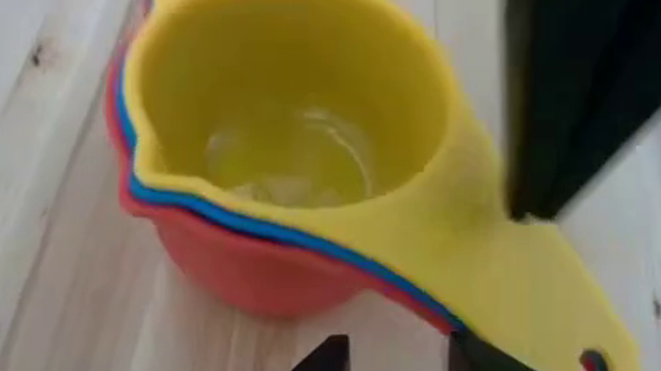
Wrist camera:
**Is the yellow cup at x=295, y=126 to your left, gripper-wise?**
yes

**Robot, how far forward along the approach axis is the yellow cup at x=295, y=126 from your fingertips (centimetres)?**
6.2 centimetres

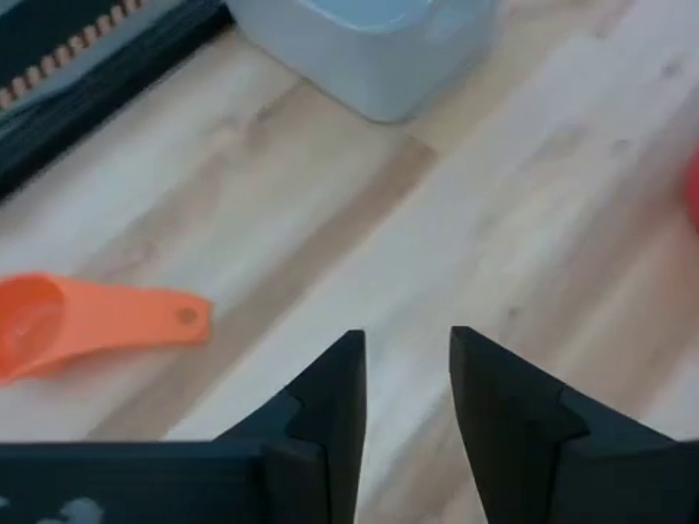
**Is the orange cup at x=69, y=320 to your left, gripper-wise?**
yes

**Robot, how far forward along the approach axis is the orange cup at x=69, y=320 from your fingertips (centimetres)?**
13.8 centimetres

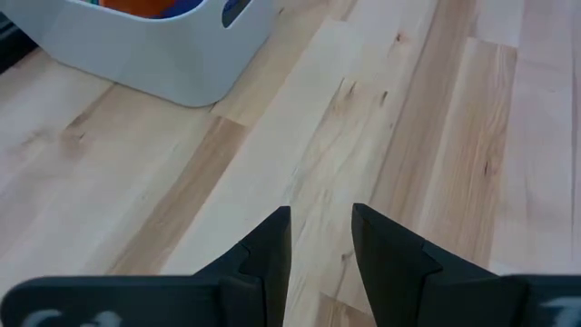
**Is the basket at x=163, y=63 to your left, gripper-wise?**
yes

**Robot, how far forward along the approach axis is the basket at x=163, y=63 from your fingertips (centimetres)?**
9.8 centimetres

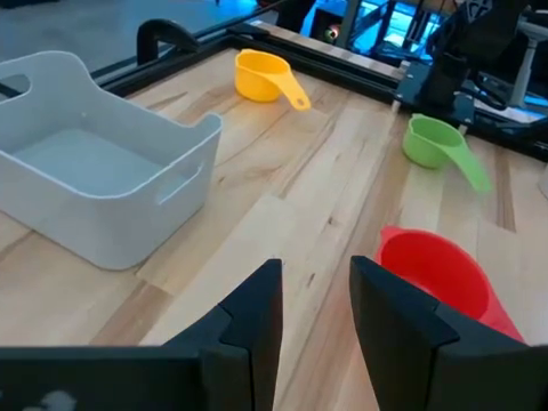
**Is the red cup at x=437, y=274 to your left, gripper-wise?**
no

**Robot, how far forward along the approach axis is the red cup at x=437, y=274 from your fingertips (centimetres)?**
17.0 centimetres

